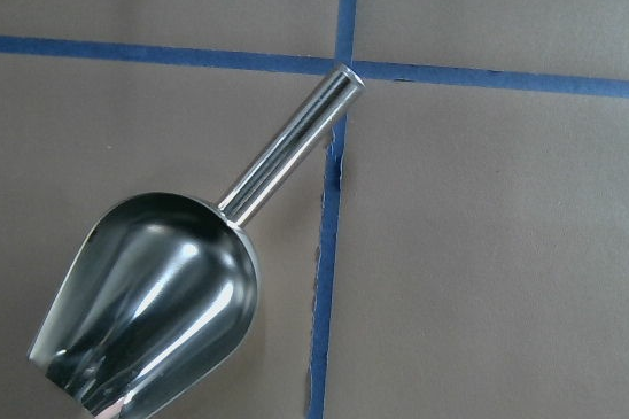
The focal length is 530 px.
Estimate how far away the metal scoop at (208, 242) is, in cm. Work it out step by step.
True span ~ 22.9 cm
Edges: (63, 388), (359, 92)
Span in pixels = sqrt((359 - 63)**2 + (388 - 92)**2) = 419 px
Distance = focal length * true span / span in pixels = 530 * 22.9 / 419 = 29.0 cm
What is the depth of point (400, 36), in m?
0.31
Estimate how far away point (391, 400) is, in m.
0.32
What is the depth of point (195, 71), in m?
0.31
